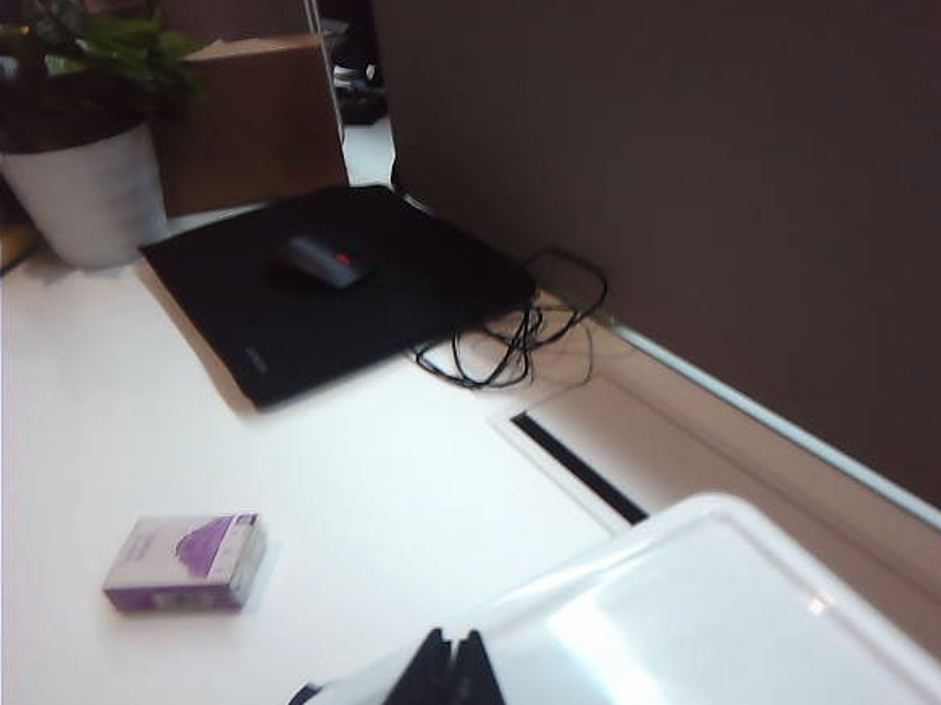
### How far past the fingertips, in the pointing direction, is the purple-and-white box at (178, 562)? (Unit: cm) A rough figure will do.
About 24 cm, forward only.

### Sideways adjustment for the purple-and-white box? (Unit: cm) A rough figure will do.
For the purple-and-white box: 20 cm to the left.

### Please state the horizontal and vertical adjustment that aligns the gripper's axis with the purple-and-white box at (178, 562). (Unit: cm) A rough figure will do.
The gripper should go 20 cm to the left and 23 cm down.

